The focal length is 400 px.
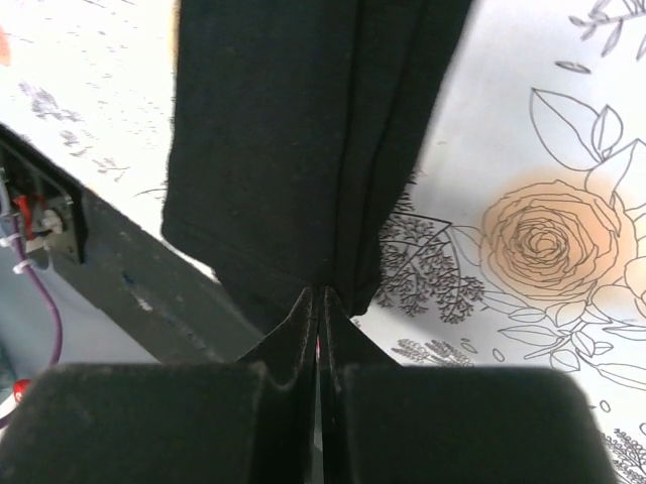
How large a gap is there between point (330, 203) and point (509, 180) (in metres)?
0.060

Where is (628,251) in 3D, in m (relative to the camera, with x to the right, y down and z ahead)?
(0.083, 0.001, 0.106)

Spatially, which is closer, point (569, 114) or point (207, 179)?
point (569, 114)

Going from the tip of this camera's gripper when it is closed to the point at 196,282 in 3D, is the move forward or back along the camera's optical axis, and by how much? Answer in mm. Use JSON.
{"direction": "forward", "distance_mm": 81}

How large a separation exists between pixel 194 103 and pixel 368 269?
0.100 meters

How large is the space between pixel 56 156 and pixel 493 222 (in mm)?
274

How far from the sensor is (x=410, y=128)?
0.407ft

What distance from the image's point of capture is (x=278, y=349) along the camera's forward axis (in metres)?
0.087

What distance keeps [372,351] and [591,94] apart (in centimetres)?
8.3

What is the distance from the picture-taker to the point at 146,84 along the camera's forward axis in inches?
7.21

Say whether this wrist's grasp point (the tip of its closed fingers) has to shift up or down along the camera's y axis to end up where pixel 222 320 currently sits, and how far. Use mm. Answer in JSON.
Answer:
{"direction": "down", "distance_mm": 24}

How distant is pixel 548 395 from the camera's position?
33mm

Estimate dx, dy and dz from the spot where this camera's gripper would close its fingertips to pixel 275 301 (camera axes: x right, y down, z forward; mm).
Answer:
(-20, 6, 28)

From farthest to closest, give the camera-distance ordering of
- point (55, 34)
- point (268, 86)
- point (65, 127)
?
1. point (65, 127)
2. point (55, 34)
3. point (268, 86)

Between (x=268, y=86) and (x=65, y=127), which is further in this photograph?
(x=65, y=127)

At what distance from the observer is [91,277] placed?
1.026 ft

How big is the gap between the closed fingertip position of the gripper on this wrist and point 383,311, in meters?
0.030

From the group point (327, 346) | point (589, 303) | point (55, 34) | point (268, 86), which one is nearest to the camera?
point (327, 346)

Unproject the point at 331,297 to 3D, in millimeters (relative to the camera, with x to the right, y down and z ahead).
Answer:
(3, 17, 129)

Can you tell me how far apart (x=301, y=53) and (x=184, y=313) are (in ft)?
0.598

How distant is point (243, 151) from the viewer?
15.8 cm

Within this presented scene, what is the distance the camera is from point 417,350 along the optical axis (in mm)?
161

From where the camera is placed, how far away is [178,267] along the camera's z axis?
23.5 cm

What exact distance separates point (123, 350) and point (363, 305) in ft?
0.870

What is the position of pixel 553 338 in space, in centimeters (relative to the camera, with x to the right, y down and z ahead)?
(7.5, 3.0, 12.8)

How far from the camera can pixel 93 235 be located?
0.282m

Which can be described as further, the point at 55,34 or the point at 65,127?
the point at 65,127
